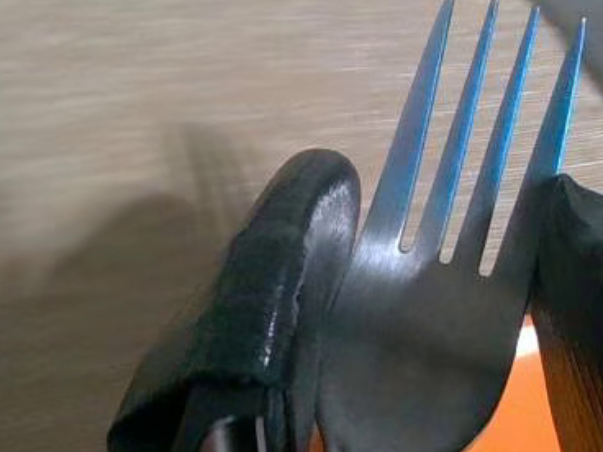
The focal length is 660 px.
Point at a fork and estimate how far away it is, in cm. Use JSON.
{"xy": [421, 339], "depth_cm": 9.3}
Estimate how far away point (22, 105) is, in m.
0.190
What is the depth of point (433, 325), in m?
0.094
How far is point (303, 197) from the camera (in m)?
0.088
